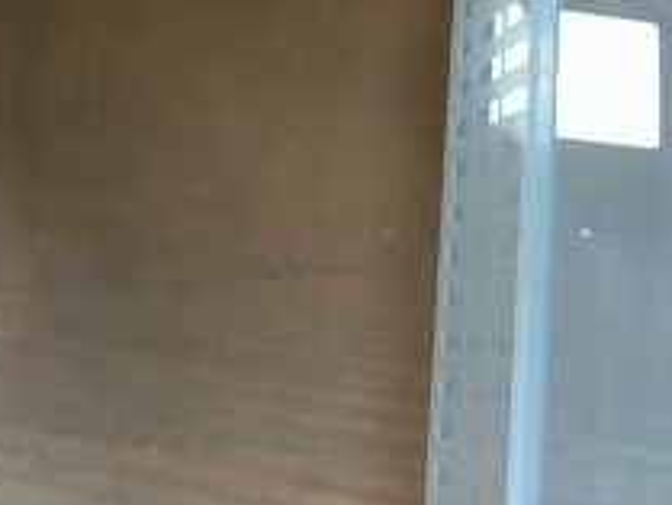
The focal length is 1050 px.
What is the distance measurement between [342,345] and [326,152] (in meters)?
0.062

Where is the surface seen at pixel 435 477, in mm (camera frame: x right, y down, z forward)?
(30, 69, 335)

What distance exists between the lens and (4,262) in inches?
12.22

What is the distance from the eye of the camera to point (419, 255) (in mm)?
349

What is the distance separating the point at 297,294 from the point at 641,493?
135mm

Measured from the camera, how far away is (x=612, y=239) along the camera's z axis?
1.204ft

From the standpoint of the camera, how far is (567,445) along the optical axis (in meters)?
0.357

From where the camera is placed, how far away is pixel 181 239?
32.6cm

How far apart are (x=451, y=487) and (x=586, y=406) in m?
0.068

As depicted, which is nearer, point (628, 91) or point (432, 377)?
point (432, 377)

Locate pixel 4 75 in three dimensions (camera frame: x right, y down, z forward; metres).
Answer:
(-0.102, -0.054, 0.313)

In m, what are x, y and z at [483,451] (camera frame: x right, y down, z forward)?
(0.038, 0.052, 0.285)

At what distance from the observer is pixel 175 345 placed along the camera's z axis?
0.324 meters

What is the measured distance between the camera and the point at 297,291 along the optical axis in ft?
1.103

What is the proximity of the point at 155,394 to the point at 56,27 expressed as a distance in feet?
0.386

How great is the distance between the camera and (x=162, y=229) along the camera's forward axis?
32.5 centimetres

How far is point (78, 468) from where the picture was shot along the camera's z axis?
313mm

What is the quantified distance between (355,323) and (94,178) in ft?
0.311

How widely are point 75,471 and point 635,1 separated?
24.9 centimetres
